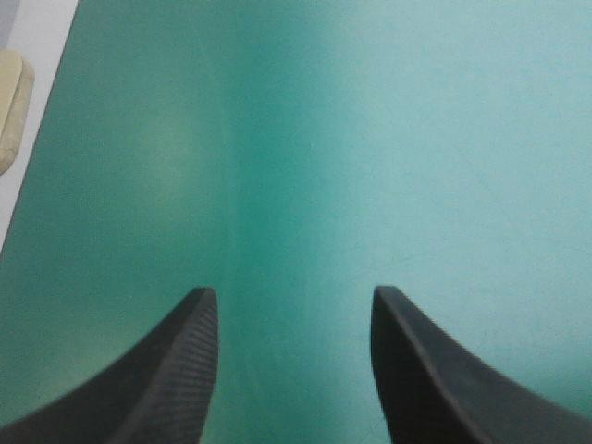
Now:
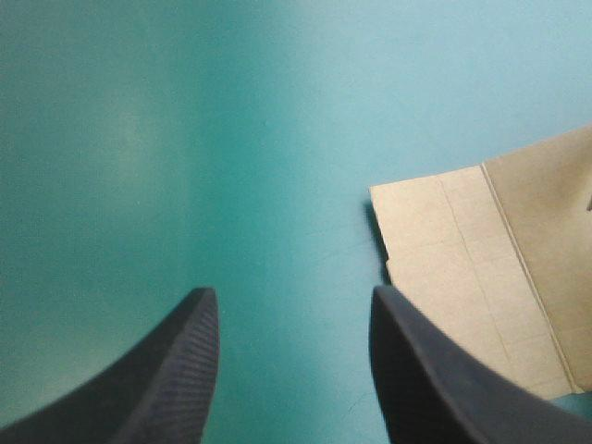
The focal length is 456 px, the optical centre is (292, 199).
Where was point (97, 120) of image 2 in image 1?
[150, 132]
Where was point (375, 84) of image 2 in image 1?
[416, 106]
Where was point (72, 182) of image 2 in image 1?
[126, 189]
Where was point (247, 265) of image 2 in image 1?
[286, 277]
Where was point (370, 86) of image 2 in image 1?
[411, 108]
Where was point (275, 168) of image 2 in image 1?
[316, 184]
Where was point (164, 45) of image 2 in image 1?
[214, 62]
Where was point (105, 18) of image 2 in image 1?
[161, 35]
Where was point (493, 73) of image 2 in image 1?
[534, 100]
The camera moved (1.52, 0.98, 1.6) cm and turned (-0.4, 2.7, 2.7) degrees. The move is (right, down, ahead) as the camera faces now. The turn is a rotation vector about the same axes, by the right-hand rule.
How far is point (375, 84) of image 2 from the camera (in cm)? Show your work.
In image 1: (416, 106)
Lens distortion: small
Corrected for the turn = (416, 106) rotated by (0.4, -2.7, -2.7) degrees = (389, 99)
Shift in y = 99 - 84 = 15 px
Pixels from centre = 99 - 199 = -100 px
Depth = (focal length * move down - pixels from centre * move ahead) / shift = (456 * 0.98 - (-100) * 1.6) / 15 = (446.88 - (-160)) / 15 = 606.88 / 15 = 40.5 cm
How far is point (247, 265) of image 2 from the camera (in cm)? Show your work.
In image 1: (286, 277)
Lens distortion: small
Corrected for the turn = (286, 277) rotated by (0.4, -2.7, -2.7) degrees = (268, 275)
Shift in x = 268 - 247 = 21 px
Pixels from centre = 268 - 292 = -24 px
Depth = (focal length * move right - pixels from centre * move ahead) / shift = (456 * 1.52 - (-24) * 1.6) / 21 = (693.12 - (-38.4)) / 21 = 731.52 / 21 = 34.8 cm
